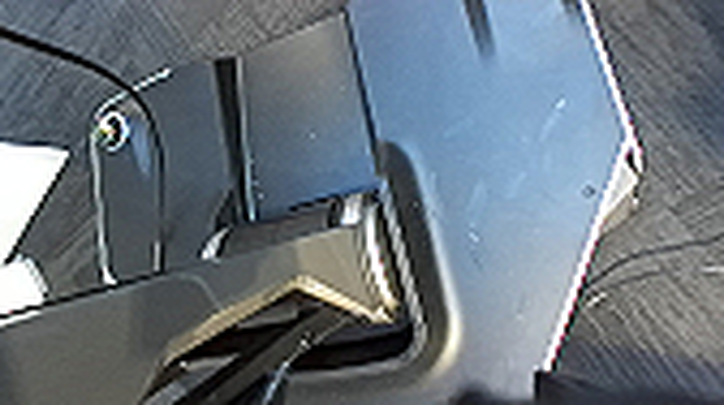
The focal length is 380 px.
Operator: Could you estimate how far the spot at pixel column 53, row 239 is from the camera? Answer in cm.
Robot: 97.3 centimetres
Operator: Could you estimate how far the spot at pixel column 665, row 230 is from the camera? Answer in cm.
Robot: 55.5 centimetres
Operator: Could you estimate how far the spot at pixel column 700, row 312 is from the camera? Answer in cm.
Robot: 53.1 centimetres
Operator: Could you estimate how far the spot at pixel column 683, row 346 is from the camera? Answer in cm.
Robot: 53.4 centimetres
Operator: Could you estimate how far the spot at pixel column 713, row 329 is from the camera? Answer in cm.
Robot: 52.5 centimetres
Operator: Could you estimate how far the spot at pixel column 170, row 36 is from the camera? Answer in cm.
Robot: 80.6 centimetres
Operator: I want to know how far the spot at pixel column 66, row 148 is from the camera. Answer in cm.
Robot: 93.8 centimetres
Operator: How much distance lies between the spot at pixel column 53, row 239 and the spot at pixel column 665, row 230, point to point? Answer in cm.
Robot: 131.3 centimetres
